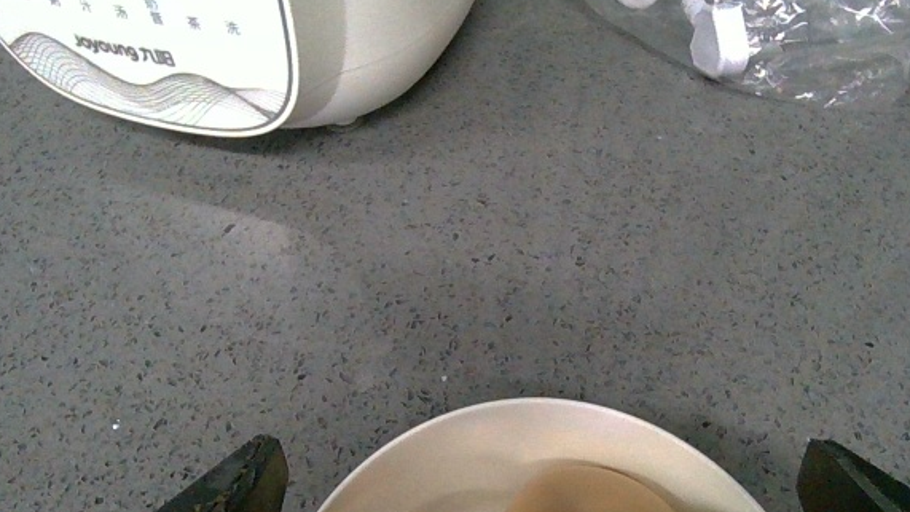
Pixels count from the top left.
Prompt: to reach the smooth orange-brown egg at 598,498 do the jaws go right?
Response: Yes.

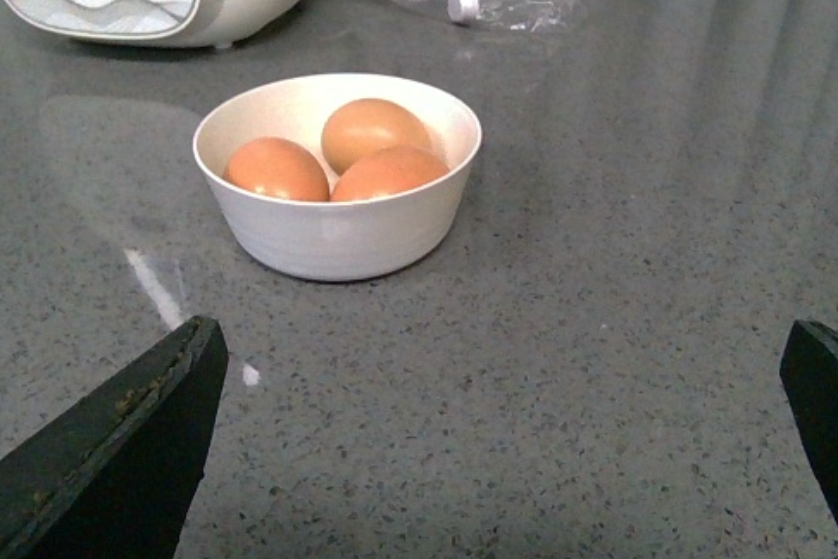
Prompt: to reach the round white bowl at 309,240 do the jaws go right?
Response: No.

